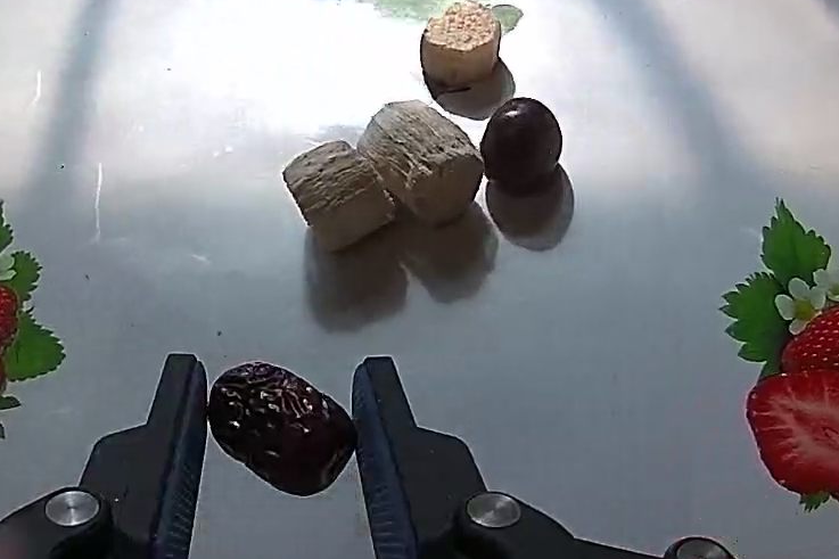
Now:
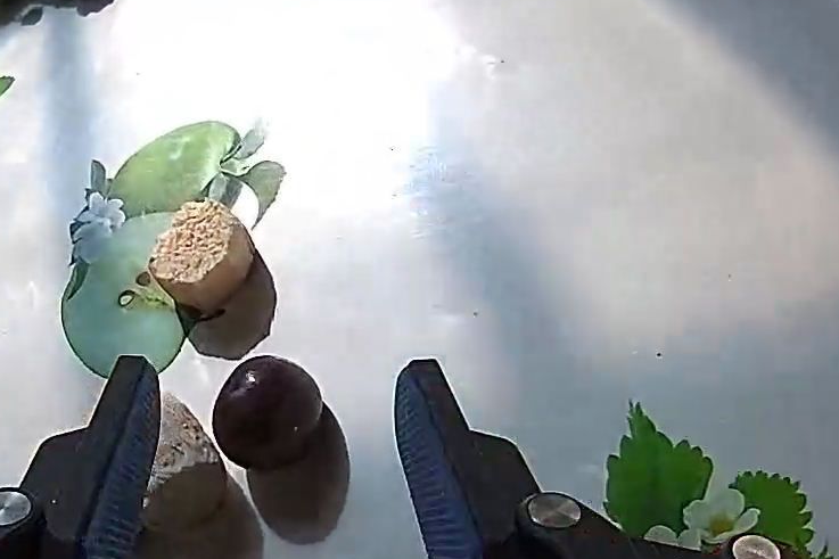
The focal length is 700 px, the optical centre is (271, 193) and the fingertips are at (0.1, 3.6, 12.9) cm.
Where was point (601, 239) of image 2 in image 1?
[755, 104]
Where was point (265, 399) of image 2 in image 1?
[528, 125]
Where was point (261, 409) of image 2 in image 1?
[523, 132]
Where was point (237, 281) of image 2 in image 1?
[487, 68]
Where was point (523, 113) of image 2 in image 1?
[703, 22]
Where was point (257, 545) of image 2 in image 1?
[491, 249]
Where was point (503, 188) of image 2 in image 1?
[689, 59]
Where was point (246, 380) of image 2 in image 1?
[514, 110]
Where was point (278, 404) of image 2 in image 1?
[542, 129]
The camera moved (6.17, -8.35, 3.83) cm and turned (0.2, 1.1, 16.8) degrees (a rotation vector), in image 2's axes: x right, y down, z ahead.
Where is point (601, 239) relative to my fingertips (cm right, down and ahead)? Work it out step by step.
In image 1: (755, 104)
Lens distortion: too large to triangulate
Depth ≈ 15.3 cm
Right of the camera ≈ 7.8 cm
Down from the camera ≈ 1.1 cm
Offset = (right, down, depth) - fingertips = (7.8, 1.1, 15.3) - (0.1, 3.6, 12.9) = (7.7, -2.5, 2.4) cm
Between the fingers? no
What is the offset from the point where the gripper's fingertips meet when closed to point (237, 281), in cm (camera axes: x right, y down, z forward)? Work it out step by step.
In image 1: (487, 68)
Lens distortion: small
Without the rotation = (487, 68) rotated by (-0.2, -1.1, -16.8) degrees = (428, 16)
Parallax in y = 16 - 281 = -265 px
Pixels from centre = 16 - 193 = -177 px
Depth = (focal length · move down - pixels from centre · move ahead) / parallax = (700 · (-8.35) - (-177) · 3.83) / (-265) = (-5845 - (-677.91)) / (-265) = -5167.09 / (-265) = 19.5 cm
Right of the camera = (x - centre x) · depth / focal length = (237 - 271) · 19.5 / 700 = -0.9 cm
Down from the camera = (y - centre y) · depth / focal length = (281 - 193) · 19.5 / 700 = 2.5 cm
Offset = (right, down, depth) - fingertips = (-0.9, 2.5, 19.5) - (0.1, 3.6, 12.9) = (-1.0, -1.1, 6.6) cm
Between the fingers? no
